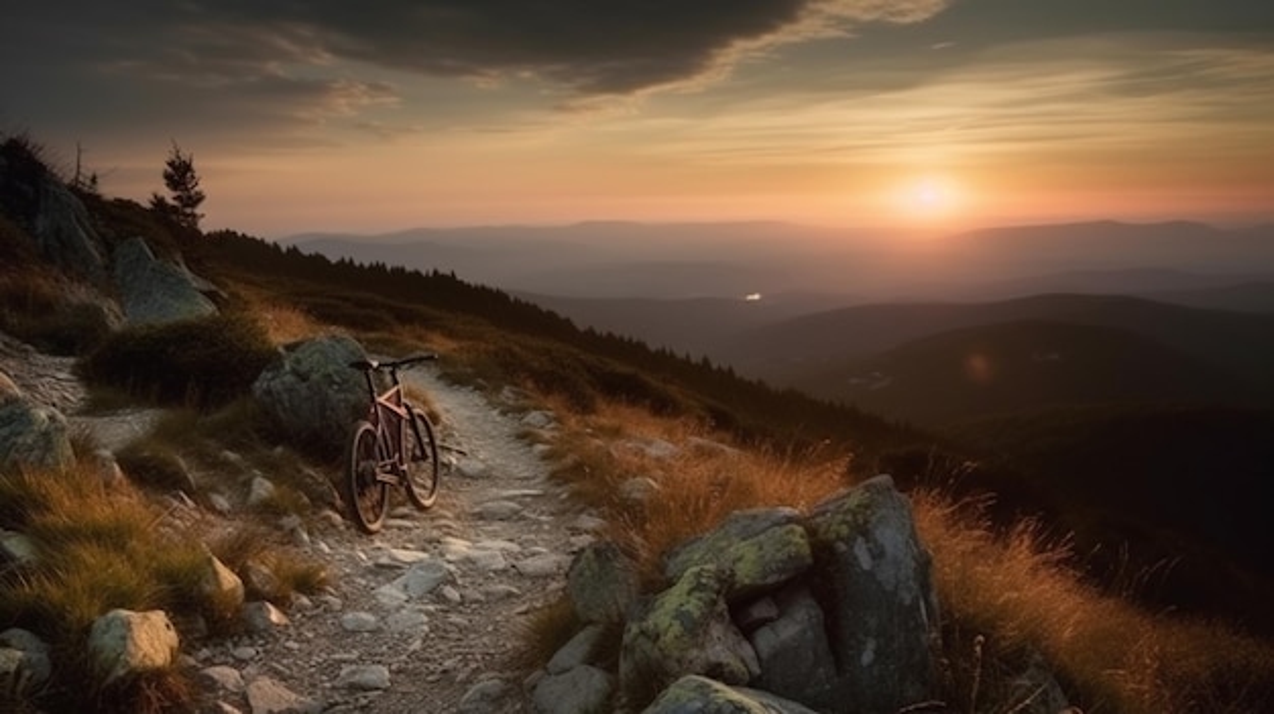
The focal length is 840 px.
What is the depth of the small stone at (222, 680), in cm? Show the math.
Edge pixels: (200, 675), (243, 679)
True size ~ 29.2 cm
Size in pixels = sqrt((243 - 200)**2 + (679 - 675)**2) = 43 px
Distance from the camera = focal length * true size / size in pixels = 840 * 29.2 / 43 = 570.4 cm
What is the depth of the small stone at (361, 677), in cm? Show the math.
Edge pixels: (338, 677), (391, 677)
True size ~ 38.4 cm
Size in pixels = 391 - 338 = 53 px
Distance from the camera = focal length * true size / size in pixels = 840 * 38.4 / 53 = 608.6 cm
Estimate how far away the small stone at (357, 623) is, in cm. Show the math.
Edge pixels: (340, 622), (380, 622)
True size ~ 33.3 cm
Size in pixels = 380 - 340 = 40 px
Distance from the camera = focal length * true size / size in pixels = 840 * 33.3 / 40 = 699.3 cm
